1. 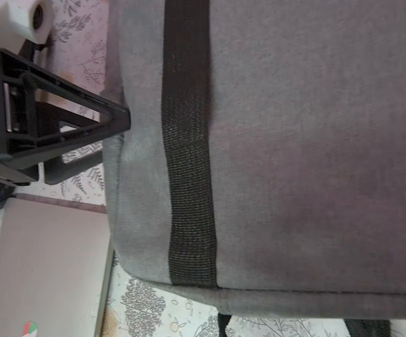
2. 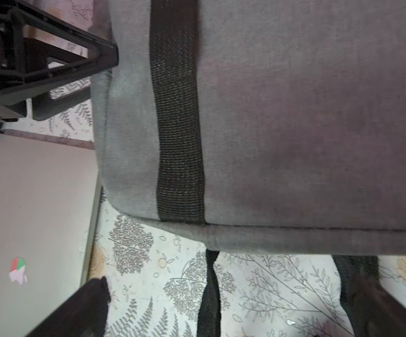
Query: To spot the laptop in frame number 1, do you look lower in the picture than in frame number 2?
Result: Yes
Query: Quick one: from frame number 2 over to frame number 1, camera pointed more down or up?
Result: Up
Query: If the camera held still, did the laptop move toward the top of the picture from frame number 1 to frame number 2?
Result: Yes
